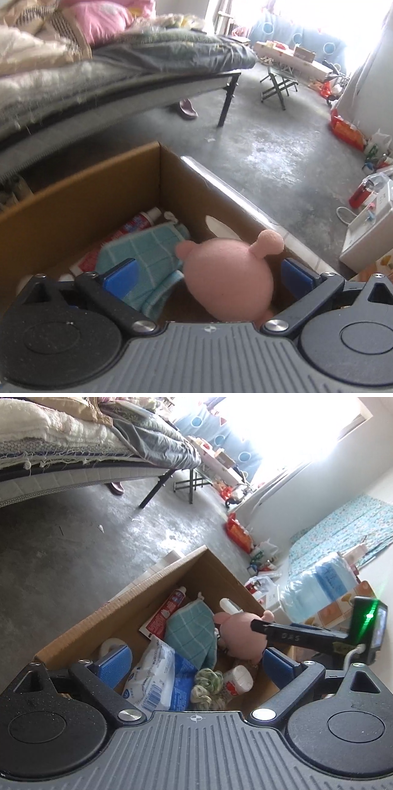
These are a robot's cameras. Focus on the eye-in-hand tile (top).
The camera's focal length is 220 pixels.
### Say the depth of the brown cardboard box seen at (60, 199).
21.5 centimeters.

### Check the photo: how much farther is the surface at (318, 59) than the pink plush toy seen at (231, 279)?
231.6 centimeters.

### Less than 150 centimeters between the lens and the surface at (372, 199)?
Yep.

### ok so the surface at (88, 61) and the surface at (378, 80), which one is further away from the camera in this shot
The surface at (378, 80).

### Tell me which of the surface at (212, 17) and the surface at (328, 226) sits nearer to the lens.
The surface at (328, 226).

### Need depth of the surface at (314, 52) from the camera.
253.8 centimeters.

